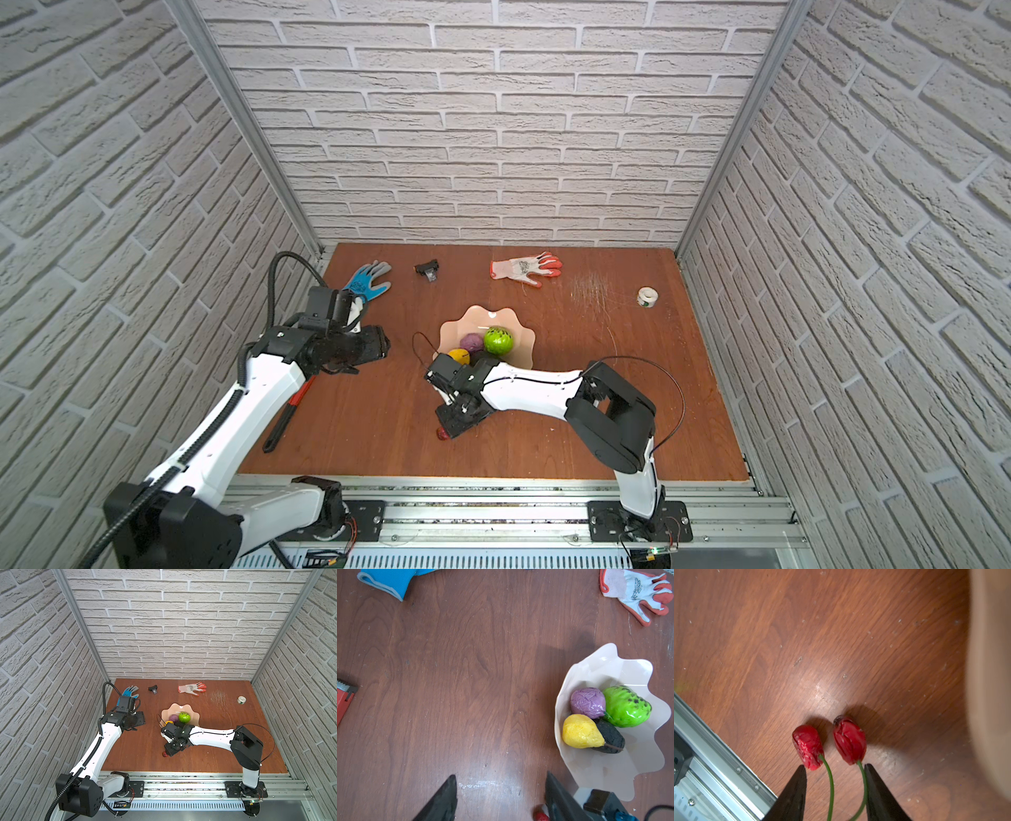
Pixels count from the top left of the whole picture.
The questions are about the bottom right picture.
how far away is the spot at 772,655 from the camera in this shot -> 4.4 inches.
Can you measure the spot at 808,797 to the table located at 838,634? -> 5.6 inches.
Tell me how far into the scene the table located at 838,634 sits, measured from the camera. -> 3.8 inches.
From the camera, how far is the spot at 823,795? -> 5.2 inches.
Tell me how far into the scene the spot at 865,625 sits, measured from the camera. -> 3.6 inches.
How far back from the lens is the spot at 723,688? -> 5.2 inches.
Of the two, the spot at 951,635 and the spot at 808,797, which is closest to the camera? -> The spot at 951,635.
